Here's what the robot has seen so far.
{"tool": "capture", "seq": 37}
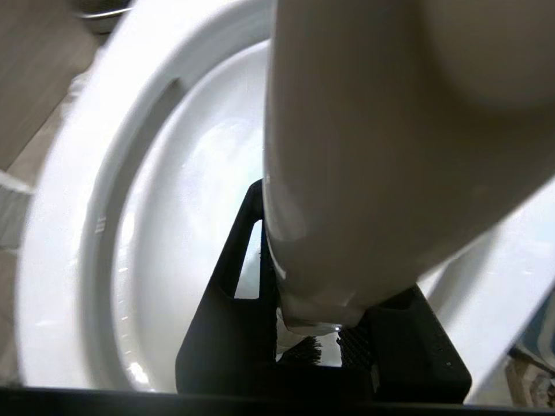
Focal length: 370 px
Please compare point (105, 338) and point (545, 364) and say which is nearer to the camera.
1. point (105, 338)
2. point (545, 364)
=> 1. point (105, 338)
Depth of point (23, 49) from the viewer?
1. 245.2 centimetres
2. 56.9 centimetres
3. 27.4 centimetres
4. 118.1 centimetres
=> 2. 56.9 centimetres
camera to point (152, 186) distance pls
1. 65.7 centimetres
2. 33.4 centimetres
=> 2. 33.4 centimetres
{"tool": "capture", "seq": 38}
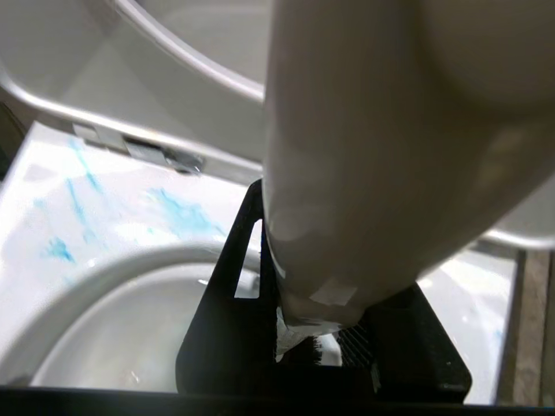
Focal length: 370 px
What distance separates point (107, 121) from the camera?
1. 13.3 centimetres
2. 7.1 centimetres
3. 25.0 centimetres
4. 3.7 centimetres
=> 3. 25.0 centimetres
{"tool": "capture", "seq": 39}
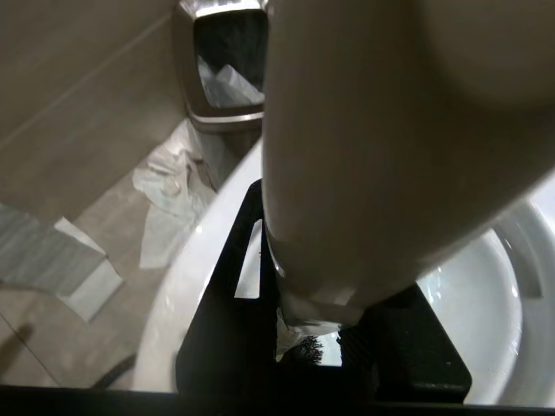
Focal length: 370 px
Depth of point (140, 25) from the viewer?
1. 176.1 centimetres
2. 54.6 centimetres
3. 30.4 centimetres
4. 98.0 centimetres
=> 2. 54.6 centimetres
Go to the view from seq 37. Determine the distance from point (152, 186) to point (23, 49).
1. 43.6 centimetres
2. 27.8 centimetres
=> 1. 43.6 centimetres
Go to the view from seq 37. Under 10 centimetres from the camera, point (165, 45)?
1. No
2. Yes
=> 1. No
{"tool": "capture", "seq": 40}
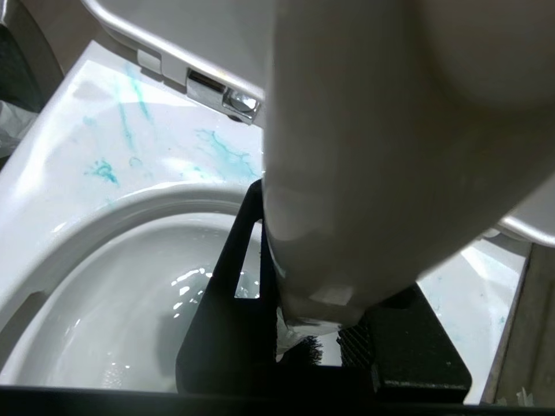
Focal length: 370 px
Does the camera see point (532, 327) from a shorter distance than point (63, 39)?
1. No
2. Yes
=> 1. No
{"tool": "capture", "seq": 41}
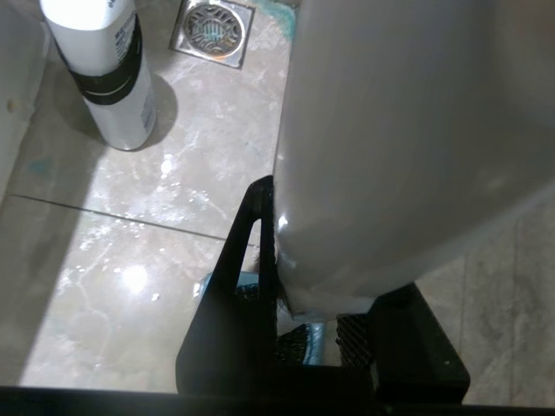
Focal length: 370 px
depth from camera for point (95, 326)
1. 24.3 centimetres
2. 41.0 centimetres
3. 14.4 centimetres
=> 2. 41.0 centimetres
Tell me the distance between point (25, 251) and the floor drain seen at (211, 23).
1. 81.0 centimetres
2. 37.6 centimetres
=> 2. 37.6 centimetres
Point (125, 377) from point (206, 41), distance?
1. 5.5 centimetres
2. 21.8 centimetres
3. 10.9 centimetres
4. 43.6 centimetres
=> 4. 43.6 centimetres
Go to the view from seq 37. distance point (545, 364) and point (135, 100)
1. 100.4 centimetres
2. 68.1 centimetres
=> 2. 68.1 centimetres
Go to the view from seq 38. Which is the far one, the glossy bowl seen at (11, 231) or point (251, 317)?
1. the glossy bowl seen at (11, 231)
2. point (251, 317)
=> 1. the glossy bowl seen at (11, 231)
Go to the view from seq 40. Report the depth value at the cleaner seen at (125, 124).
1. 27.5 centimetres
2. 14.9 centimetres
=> 1. 27.5 centimetres
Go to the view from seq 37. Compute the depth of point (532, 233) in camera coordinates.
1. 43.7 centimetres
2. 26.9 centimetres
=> 2. 26.9 centimetres
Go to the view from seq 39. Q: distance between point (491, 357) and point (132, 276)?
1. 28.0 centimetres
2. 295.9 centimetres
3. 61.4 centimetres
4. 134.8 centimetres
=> 3. 61.4 centimetres
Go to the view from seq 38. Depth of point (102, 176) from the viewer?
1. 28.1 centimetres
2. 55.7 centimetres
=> 1. 28.1 centimetres
